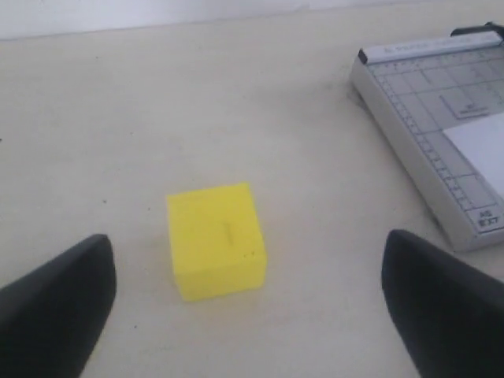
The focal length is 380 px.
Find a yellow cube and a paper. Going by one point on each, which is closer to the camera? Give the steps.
Yellow cube: at (219, 257), depth: about 24.5 cm
Paper: at (478, 139), depth: about 34.2 cm
Comparison: 24.5 < 34.2
Closer to the camera: yellow cube
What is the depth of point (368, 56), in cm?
39.5
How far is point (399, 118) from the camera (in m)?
0.355
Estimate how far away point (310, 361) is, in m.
0.265
